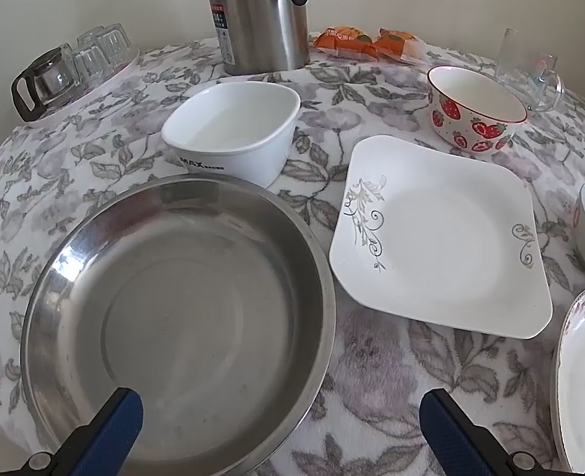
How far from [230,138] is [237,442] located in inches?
10.99

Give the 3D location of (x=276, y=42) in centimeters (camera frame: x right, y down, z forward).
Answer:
(-1.8, -26.1, 38.0)

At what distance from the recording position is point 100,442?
65mm

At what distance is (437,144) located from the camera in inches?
12.35

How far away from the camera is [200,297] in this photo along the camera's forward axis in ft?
0.742

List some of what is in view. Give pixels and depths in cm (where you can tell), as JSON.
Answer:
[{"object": "strawberry bowl", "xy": [476, 108]}, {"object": "square white plate", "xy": [440, 234], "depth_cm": 24.2}, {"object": "desk", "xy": [387, 357], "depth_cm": 19.2}, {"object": "white square bowl", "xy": [235, 130], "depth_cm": 32.3}, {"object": "steel pan", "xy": [179, 336], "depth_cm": 21.0}]

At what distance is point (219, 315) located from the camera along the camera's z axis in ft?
0.712

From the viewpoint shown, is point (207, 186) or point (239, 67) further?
point (239, 67)

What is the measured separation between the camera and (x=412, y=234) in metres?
0.243

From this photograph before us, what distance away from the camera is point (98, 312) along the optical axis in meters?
0.224

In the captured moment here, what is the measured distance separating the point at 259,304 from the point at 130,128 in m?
0.287

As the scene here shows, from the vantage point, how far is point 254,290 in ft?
0.744

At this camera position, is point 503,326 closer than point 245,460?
No

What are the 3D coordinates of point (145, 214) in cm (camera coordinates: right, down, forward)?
(-12.4, -2.3, 26.0)

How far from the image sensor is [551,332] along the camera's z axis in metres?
0.190

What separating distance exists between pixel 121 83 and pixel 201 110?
32.5cm

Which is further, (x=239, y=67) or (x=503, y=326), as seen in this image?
(x=239, y=67)

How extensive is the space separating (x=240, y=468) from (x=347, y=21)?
26.63 inches
